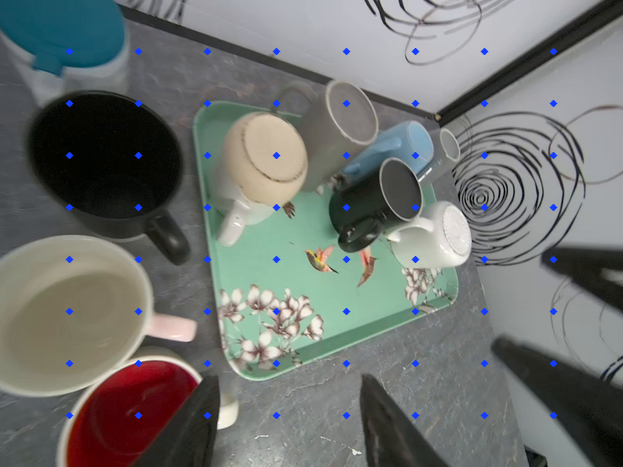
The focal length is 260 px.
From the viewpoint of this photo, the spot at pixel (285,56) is 44 centimeters away.
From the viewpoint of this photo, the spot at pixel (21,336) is 14 centimeters away.
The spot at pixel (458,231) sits 41 centimeters from the camera.
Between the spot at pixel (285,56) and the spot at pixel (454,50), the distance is 32 centimeters.
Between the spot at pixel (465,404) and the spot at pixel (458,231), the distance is 29 centimeters.
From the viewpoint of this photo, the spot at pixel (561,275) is 16 centimeters away.
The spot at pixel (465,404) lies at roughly 47 centimeters from the camera.
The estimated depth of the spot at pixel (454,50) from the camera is 52 centimeters.
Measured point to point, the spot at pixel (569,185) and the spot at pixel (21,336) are 77 centimeters apart.
